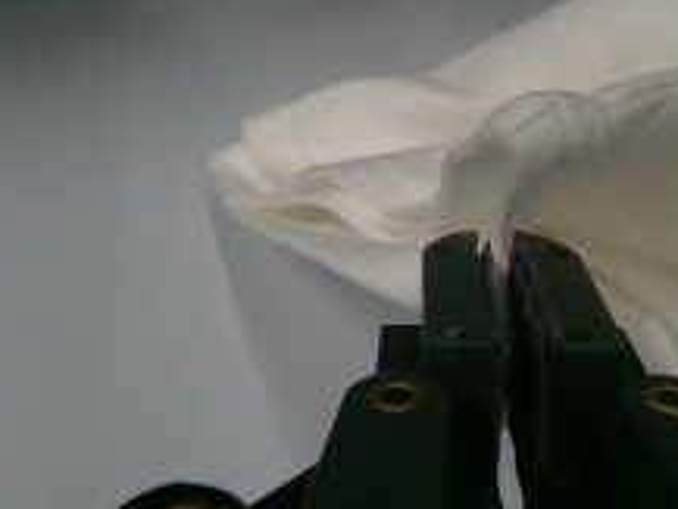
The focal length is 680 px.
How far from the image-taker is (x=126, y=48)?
0.256m

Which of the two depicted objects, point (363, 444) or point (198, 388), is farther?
point (198, 388)

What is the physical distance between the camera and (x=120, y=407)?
7.39 inches

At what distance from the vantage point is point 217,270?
0.201 m

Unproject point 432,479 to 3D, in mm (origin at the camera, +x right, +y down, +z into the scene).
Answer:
(8, 19, 58)

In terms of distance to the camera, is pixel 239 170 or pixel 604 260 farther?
pixel 239 170

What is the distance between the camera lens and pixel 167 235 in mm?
211

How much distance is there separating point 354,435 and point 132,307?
15.0 centimetres

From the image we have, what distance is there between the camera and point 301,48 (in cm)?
23.7

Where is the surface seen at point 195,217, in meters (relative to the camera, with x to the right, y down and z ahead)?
(-0.042, -0.011, 0.212)

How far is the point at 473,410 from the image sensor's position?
76mm

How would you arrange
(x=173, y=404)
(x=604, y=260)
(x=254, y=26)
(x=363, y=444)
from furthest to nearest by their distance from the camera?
(x=254, y=26), (x=173, y=404), (x=604, y=260), (x=363, y=444)

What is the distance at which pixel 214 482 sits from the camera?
0.565ft

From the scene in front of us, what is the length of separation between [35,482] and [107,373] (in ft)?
0.101

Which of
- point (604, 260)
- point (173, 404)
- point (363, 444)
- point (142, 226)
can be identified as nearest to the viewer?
point (363, 444)

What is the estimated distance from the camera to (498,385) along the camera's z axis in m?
0.076

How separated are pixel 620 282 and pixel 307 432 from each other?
3.43 inches

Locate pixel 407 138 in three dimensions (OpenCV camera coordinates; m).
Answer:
(0.018, -0.030, 0.174)

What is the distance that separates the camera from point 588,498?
0.242 ft

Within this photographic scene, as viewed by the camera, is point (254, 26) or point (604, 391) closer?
point (604, 391)

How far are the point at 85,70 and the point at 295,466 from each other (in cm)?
16.6

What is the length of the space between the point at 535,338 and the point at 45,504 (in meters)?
0.148

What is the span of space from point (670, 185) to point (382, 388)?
6.8cm
